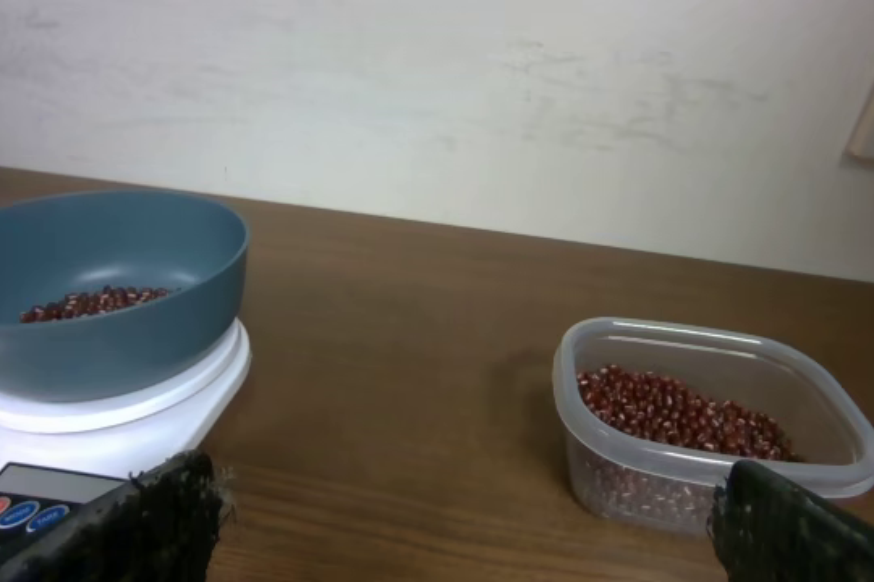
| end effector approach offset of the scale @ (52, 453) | 134 millimetres |
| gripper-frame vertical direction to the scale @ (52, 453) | down |
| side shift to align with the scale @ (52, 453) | left 217 millimetres |
